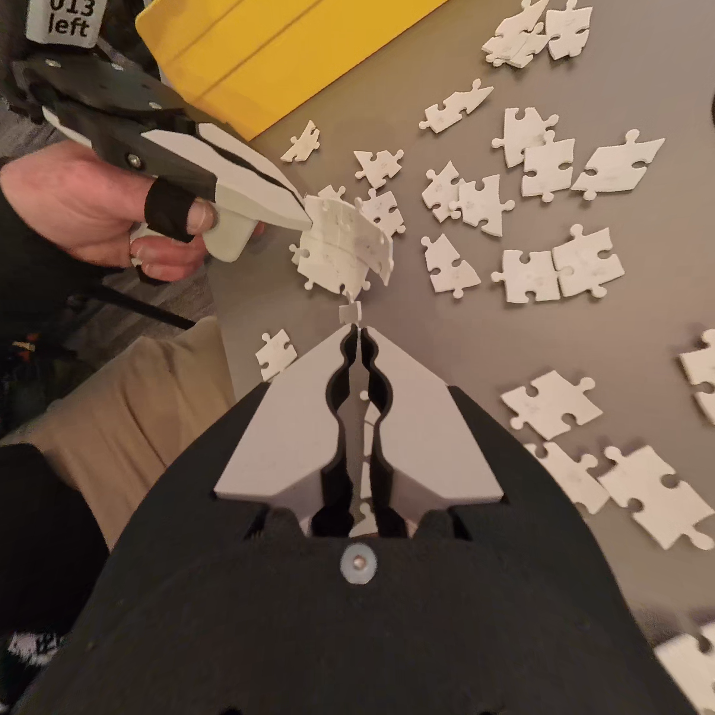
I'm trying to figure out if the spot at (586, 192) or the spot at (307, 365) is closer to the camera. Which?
The spot at (307, 365), by the look of it.
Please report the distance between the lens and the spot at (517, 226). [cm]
That's 17.2 centimeters.
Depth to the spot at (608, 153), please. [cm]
It's about 16.0 centimeters away.
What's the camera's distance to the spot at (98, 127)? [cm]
Roughly 14.2 centimeters.
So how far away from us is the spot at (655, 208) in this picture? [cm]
That's 14.8 centimeters.
